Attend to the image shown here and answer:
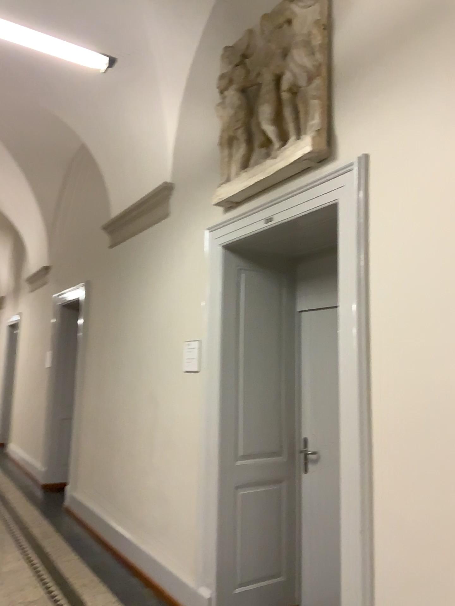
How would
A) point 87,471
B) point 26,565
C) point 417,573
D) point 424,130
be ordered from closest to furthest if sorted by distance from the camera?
point 417,573 → point 424,130 → point 26,565 → point 87,471

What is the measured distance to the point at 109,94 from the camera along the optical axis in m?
4.48

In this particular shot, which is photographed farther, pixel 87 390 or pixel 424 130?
pixel 87 390

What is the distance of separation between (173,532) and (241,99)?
114 inches

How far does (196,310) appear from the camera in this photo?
3.45m

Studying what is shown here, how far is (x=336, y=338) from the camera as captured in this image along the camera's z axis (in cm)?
297

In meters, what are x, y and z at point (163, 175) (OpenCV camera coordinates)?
(-0.50, -0.97, 4.02)

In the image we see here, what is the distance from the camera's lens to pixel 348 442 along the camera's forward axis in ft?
6.84

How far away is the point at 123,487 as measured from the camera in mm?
4324

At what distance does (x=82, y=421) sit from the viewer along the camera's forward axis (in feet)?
14.8

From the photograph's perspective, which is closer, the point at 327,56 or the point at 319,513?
the point at 327,56

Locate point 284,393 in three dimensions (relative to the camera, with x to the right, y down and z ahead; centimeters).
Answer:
(39, 65, 341)

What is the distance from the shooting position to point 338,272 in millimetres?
2303

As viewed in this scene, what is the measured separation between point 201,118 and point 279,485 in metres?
2.66

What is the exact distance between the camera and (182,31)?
150 inches

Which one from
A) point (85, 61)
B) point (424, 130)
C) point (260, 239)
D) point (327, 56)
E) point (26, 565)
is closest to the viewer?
point (424, 130)

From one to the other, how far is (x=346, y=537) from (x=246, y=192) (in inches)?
75.1

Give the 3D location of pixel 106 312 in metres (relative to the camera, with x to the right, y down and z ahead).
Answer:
(-1.11, 0.15, 4.70)

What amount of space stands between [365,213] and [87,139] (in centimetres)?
357

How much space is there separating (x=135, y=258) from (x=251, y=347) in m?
1.79

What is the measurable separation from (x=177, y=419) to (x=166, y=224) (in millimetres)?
1531

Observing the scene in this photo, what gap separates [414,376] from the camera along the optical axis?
1.95 m

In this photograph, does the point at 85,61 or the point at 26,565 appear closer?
the point at 85,61
